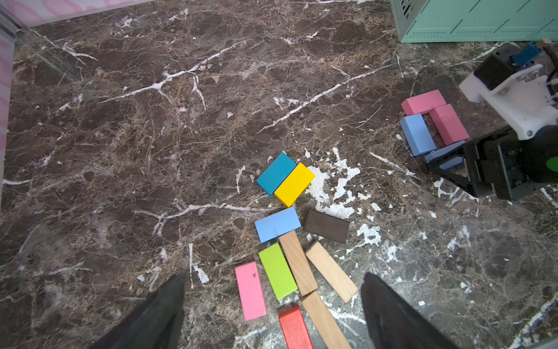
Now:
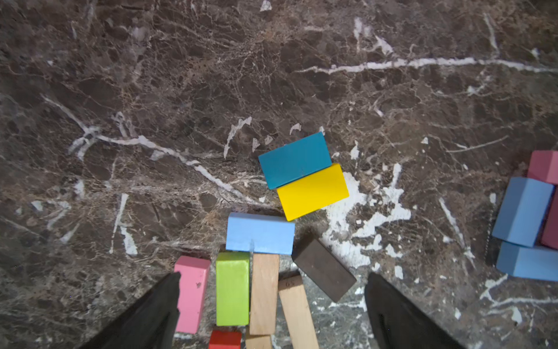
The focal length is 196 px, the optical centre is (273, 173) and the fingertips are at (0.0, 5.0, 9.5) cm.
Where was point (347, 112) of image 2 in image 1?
[292, 137]
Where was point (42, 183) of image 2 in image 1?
[141, 261]
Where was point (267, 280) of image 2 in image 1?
[295, 250]
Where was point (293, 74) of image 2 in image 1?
[256, 134]
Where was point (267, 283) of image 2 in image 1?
[296, 252]
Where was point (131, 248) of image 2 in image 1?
[204, 278]
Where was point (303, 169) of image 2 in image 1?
[283, 175]
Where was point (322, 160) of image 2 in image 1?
[290, 165]
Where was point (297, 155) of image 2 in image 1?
[276, 169]
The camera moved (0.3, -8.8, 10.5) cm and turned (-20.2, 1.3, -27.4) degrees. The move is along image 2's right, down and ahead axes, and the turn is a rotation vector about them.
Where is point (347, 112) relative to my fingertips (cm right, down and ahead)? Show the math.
In image 1: (292, 137)
Lens distortion: small
Without the rotation = (292, 137) rotated by (20.2, -1.3, 27.4) degrees = (324, 75)
Parallax in y = 75 − 112 = -37 px
Pixels from centre = 75 − 173 = -98 px
Depth = (focal length × move down − pixels from centre × move ahead) / parallax = (196 × (-8.8) − (-98) × 10.5) / (-37) = (-1724.8 − (-1029)) / (-37) = -695.8 / (-37) = 18.8 cm
Right of the camera ≈ 7.2 cm
Down from the camera ≈ -5.6 cm
Offset = (right, down, depth) − fingertips = (7.2, -5.6, 18.8) − (0.0, 5.0, 9.5) = (7.2, -10.6, 9.3) cm
Between the fingers? no
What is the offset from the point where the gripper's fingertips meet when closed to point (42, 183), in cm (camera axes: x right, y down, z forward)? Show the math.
In image 1: (141, 261)
Lens distortion: small
Without the rotation = (141, 261) rotated by (20.2, -1.3, 27.4) degrees = (130, 122)
Parallax in x = 130 − 42 = 88 px
Pixels from centre = 130 − 273 = -143 px
Depth = (focal length × move right − pixels from centre × move ahead) / parallax = (196 × 0.3 − (-143) × 10.5) / 88 = (58.8 − (-1501.5)) / 88 = 1560.3 / 88 = 17.7 cm
Right of the camera = (x − centre x) × depth / focal length = (42 − 273) × 17.7 / 196 = -20.9 cm
Down from the camera = (y − centre y) × depth / focal length = (183 − 173) × 17.7 / 196 = 0.9 cm
Offset = (right, down, depth) − fingertips = (-20.9, 0.9, 17.7) − (0.0, 5.0, 9.5) = (-20.9, -4.1, 8.2) cm
Between the fingers? no
